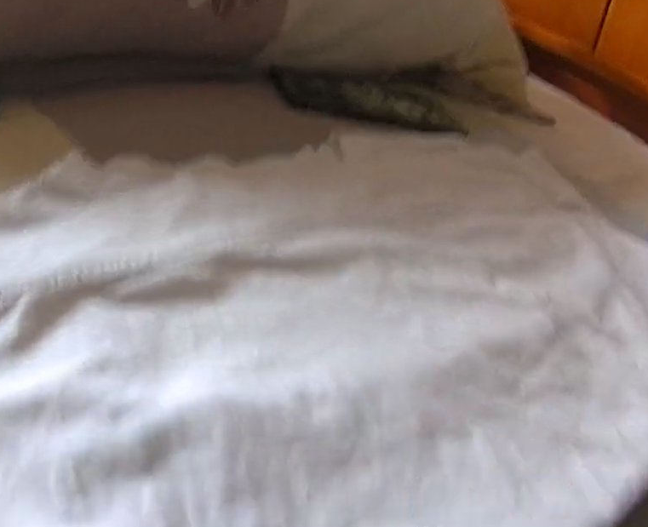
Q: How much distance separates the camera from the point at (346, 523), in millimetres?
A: 176 mm
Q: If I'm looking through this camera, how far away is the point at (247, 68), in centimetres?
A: 49.4 cm
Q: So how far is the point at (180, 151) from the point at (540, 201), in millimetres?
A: 241 mm
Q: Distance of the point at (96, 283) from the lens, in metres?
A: 0.240 m
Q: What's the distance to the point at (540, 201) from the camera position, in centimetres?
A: 42.4 cm
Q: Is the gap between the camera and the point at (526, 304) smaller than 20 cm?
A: No
